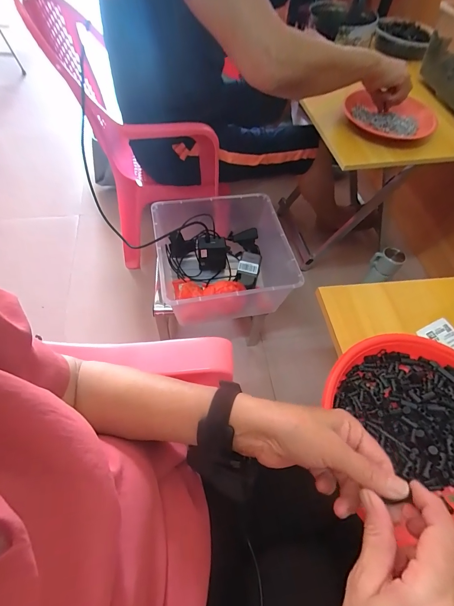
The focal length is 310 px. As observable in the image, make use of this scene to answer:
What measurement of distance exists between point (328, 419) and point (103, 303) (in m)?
1.363

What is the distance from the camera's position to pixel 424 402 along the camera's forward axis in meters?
0.369

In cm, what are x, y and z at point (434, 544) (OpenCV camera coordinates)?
(12.8, 14.9, 19.1)

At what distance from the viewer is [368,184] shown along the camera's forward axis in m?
1.322

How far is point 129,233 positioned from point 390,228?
3.158 ft

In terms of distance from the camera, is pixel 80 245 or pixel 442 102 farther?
pixel 80 245

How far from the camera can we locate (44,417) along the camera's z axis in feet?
0.685

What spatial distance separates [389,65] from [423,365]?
1.780ft

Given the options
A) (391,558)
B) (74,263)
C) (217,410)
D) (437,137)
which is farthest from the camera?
(74,263)

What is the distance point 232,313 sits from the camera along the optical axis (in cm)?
73.7

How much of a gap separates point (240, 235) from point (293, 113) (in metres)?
1.875

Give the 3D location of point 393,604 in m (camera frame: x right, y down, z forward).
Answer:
(0.095, 0.172, 0.176)

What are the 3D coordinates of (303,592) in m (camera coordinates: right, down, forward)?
(0.080, 0.300, 0.320)

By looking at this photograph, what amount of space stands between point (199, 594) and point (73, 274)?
1424 millimetres

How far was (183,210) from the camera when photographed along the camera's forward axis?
79.9cm

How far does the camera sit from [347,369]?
0.385m

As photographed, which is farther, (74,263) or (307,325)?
(74,263)

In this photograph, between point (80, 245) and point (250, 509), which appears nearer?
point (250, 509)

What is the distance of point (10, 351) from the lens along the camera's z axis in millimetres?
228

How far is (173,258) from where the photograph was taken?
0.855 metres

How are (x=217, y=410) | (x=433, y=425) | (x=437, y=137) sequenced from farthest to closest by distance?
(x=437, y=137), (x=433, y=425), (x=217, y=410)

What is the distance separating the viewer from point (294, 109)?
2207 mm

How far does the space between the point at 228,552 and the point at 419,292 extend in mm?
436
